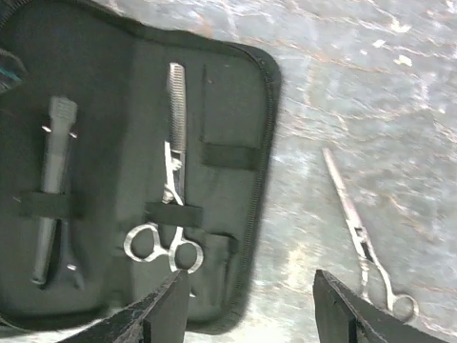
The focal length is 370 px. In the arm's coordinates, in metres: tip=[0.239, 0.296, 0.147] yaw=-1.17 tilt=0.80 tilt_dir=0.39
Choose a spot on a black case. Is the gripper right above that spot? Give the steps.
Black case: at (91, 55)
Going straight down, the gripper lands at: (251, 243)
Offset right in the image ≈ -0.115 m
Offset up in the image ≈ 0.140 m
Image right, in the arm's axes = (cos(yaw), sin(yaw)) = (cos(-1.17), sin(-1.17)) = (0.390, -0.921)
Image up, in the arm's axes = (-sin(yaw), cos(yaw)) = (0.921, 0.390)
Move = offset right × image right + offset up × image up = -0.115 × (0.390, -0.921) + 0.140 × (0.921, 0.390) = (0.084, 0.161) m
Goal = tip + move = (0.239, 0.296) + (0.084, 0.161) = (0.323, 0.457) m
Length of the move = √(0.084² + 0.161²) = 0.182 m
Lined up (within 0.02 m)? 0.182 ≥ 0.02, so no
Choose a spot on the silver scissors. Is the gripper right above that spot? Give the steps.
Silver scissors: at (363, 243)
Going straight down, the gripper lands at: (251, 243)
Offset right in the image ≈ 0.087 m
Offset up in the image ≈ 0.000 m
Image right, in the arm's axes = (cos(yaw), sin(yaw)) = (cos(-1.17), sin(-1.17)) = (0.390, -0.921)
Image up, in the arm's axes = (-sin(yaw), cos(yaw)) = (0.921, 0.390)
Move = offset right × image right + offset up × image up = 0.087 × (0.390, -0.921) + 0.000 × (0.921, 0.390) = (0.034, -0.080) m
Goal = tip + move = (0.239, 0.296) + (0.034, -0.080) = (0.273, 0.216) m
Length of the move = √(0.034² + (-0.080)²) = 0.087 m
Lined up (within 0.02 m)? 0.087 ≥ 0.02, so no
